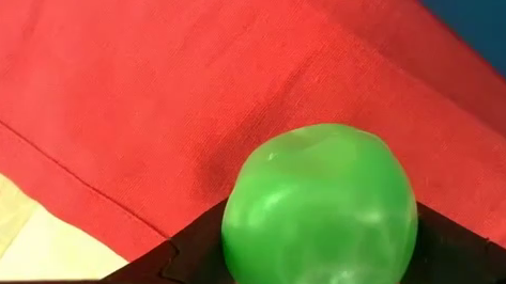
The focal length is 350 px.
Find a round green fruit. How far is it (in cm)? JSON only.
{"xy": [318, 229], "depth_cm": 7.1}
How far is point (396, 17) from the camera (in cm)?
11.2
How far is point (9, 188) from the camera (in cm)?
11.5
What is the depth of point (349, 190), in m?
0.072
